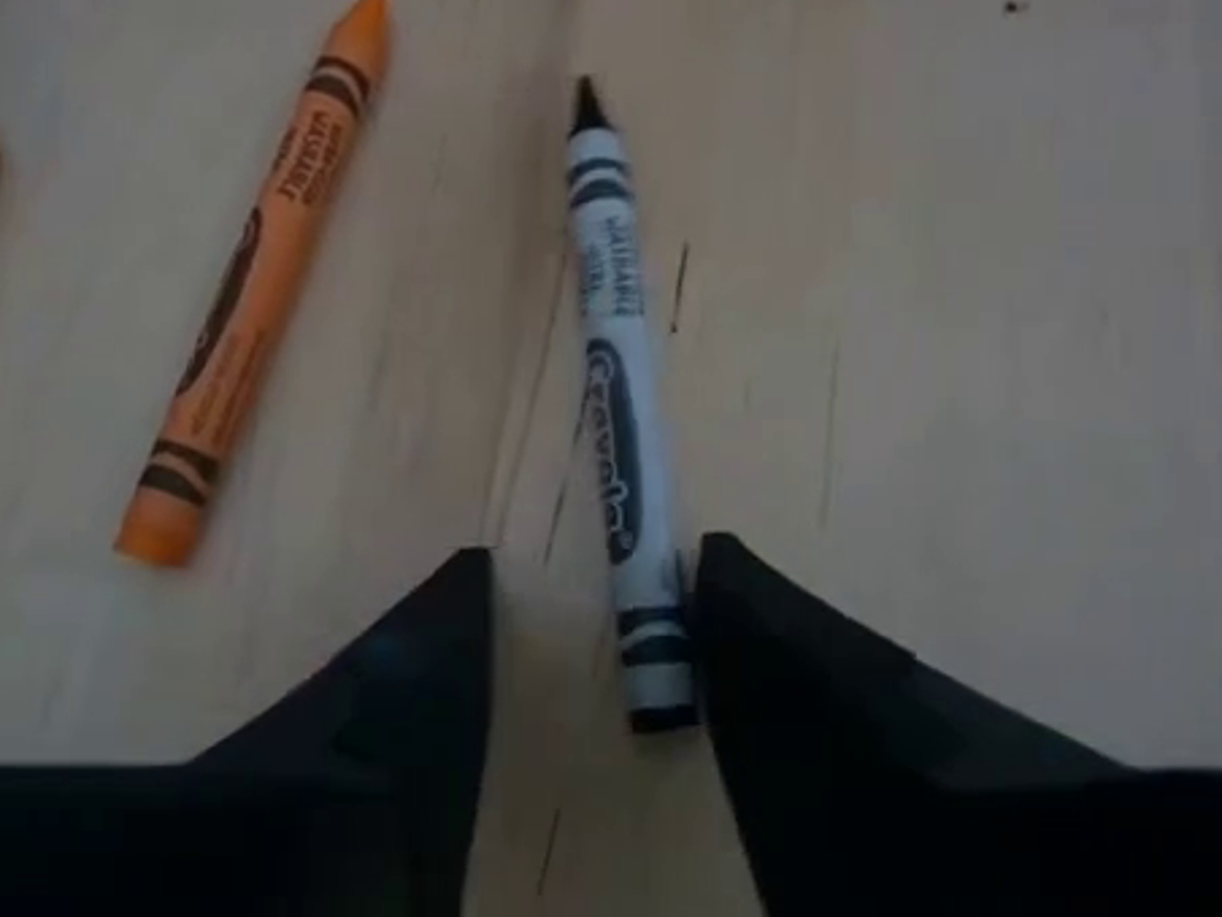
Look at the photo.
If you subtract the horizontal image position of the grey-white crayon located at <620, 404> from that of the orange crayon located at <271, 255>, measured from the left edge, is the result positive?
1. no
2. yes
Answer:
1.
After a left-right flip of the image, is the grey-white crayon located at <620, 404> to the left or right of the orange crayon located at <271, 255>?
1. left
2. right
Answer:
1.
